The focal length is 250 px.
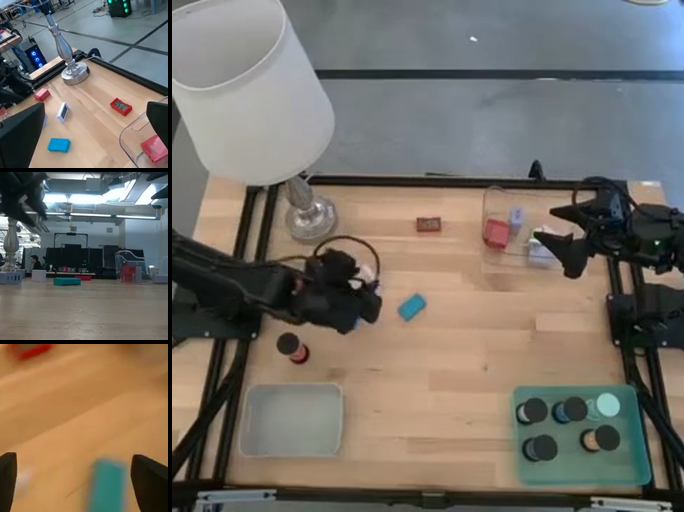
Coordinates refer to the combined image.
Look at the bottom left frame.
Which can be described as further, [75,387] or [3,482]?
[75,387]

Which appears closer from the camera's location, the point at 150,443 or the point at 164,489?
the point at 164,489

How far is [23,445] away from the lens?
28.1 centimetres

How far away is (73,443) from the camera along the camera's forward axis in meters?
0.303

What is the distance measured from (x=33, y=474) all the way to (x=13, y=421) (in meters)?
0.069

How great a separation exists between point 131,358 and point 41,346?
5.87 inches

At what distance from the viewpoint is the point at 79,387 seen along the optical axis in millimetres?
350

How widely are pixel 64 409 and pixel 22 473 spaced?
0.100 meters

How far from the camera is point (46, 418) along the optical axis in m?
0.308

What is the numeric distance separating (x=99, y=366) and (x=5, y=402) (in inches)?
6.26

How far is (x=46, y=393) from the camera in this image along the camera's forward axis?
328 millimetres

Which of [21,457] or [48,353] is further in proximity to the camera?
[48,353]

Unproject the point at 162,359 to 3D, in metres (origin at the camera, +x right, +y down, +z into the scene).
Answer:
(0.129, -0.114, 0.436)

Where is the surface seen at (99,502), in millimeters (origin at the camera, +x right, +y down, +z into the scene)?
(15, 75, 261)

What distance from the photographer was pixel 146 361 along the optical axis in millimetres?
421

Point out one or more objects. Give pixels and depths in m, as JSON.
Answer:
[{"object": "teal block", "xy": [108, 489], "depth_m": 0.271}]

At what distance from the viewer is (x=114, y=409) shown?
0.350m

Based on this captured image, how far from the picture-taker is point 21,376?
0.328 metres
